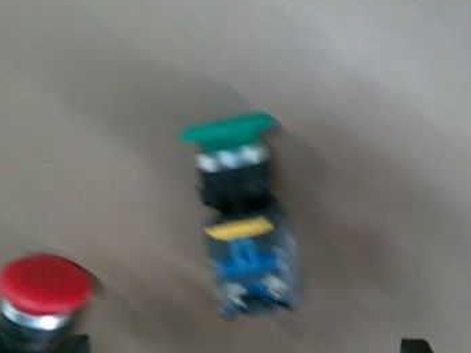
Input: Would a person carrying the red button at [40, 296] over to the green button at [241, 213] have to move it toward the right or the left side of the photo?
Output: right
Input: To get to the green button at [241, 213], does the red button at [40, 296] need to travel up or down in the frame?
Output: up
